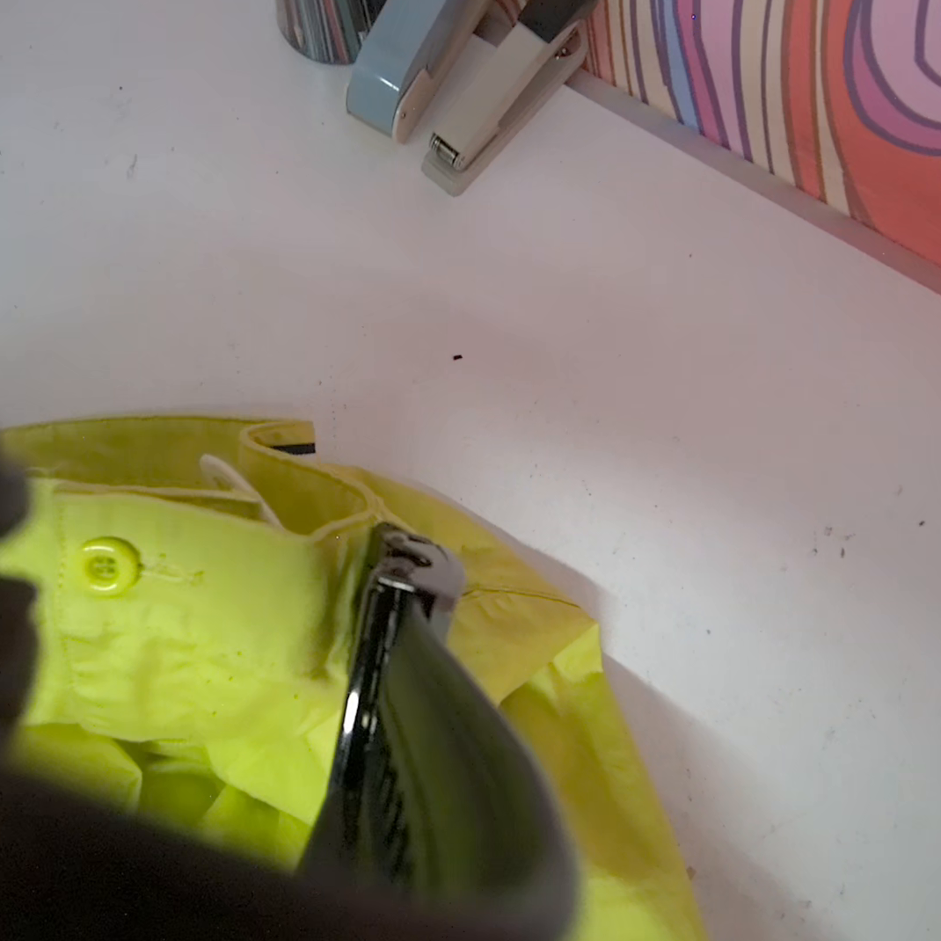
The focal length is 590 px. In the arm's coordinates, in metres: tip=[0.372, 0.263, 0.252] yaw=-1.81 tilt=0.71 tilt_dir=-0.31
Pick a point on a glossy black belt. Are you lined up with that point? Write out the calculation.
Glossy black belt: at (415, 733)
Where the gripper would land if lowered vertically: (371, 692)
Error right in the picture ≈ 0.001 m
Error up in the picture ≈ 0.016 m (measured parallel to the ground, though from here the point appears below the landing spot)
Picture right, in the arm's axes = (cos(yaw), sin(yaw)) = (cos(-1.81), sin(-1.81)) = (-0.237, -0.972)
Picture up, in the arm's axes = (-sin(yaw), cos(yaw)) = (0.972, -0.237)
Move = error right · picture right + error up · picture up = 0.001 · (-0.237, -0.972) + 0.016 · (0.972, -0.237) = (0.015, -0.005) m
Target = tip + move = (0.372, 0.263) + (0.015, -0.005) = (0.387, 0.258) m
Distance to move = √(0.015² + (-0.005)²) = 0.016 m
Lined up (within 0.02 m)? 0.016 < 0.02, so yes
